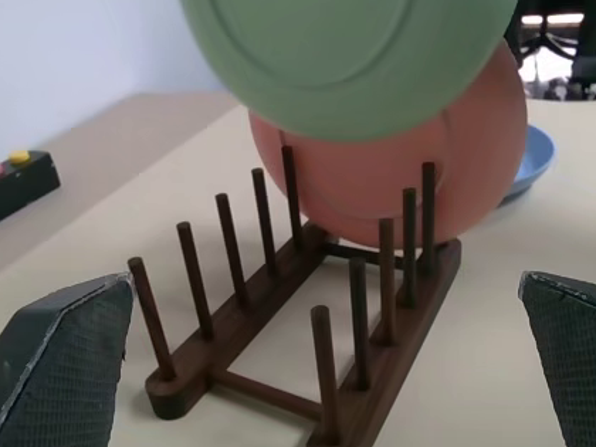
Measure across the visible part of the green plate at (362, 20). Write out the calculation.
Real size ~ 15.3 cm
Endpoints: (189, 20), (508, 20)
Apparent size = 508 - 189 = 319 px
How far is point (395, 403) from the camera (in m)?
0.294
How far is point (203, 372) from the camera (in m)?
0.319
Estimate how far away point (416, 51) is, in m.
0.240
